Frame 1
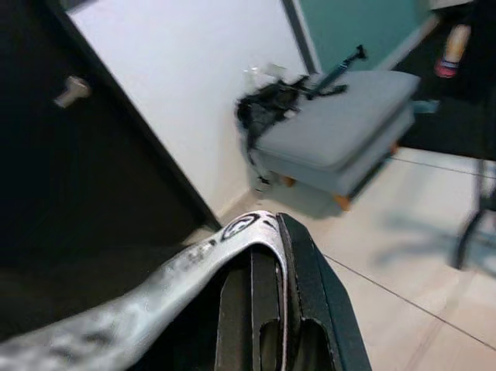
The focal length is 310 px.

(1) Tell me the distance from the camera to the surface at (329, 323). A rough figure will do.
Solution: 0.06 metres
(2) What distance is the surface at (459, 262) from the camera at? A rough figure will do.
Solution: 0.87 metres
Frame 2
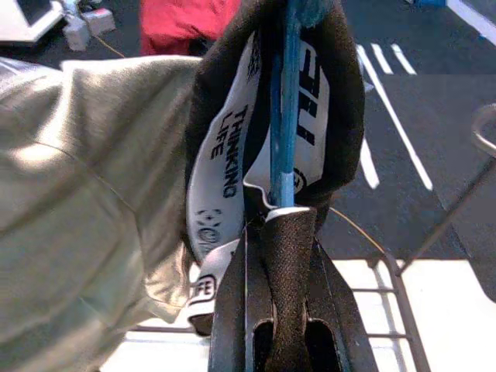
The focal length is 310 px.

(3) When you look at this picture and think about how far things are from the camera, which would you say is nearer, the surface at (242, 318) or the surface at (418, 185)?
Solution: The surface at (242, 318)
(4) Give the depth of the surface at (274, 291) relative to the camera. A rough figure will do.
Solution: 0.07 metres
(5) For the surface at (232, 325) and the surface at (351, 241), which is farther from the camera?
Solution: The surface at (351, 241)
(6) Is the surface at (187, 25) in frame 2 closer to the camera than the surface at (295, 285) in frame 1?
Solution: No
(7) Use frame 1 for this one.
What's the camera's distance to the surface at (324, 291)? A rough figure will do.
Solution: 0.07 metres
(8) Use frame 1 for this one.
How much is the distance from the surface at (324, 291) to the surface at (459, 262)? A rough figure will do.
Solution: 1.01 metres
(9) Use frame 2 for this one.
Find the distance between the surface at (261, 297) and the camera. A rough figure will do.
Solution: 0.07 metres
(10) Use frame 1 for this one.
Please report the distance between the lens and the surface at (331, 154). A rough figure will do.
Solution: 0.94 metres
